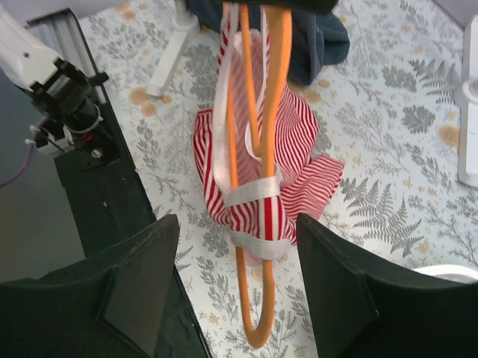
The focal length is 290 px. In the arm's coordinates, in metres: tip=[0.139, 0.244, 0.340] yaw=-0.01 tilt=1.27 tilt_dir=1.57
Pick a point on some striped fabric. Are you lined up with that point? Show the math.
Striped fabric: at (309, 180)
Where the gripper would land, going straight down: (241, 244)
Gap right in the picture: about 0.099 m
Gap up in the picture: about 0.140 m
Picture right, in the arm's axes = (cos(yaw), sin(yaw)) = (cos(-0.01), sin(-0.01)) = (1.000, -0.010)
Picture up, in the arm's axes = (-sin(yaw), cos(yaw)) = (0.010, 1.000)
Move = gap right * picture right + gap up * picture up = 0.099 * (1.000, -0.010) + 0.140 * (0.010, 1.000) = (0.100, 0.139) m
New position = tip + move = (0.139, 0.244) + (0.100, 0.139) = (0.239, 0.383) m
Distance to move = sqrt(0.100^2 + 0.139^2) = 0.171 m
Lined up (within 0.02 m)? 0.171 >= 0.02, so no
